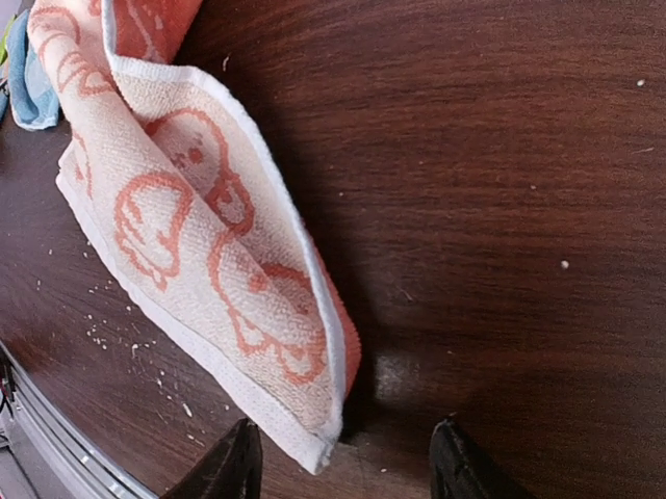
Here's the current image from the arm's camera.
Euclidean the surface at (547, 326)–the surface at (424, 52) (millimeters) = 89
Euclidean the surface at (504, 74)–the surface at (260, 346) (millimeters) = 113
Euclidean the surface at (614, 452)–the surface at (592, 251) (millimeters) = 66
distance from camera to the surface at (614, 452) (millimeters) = 73
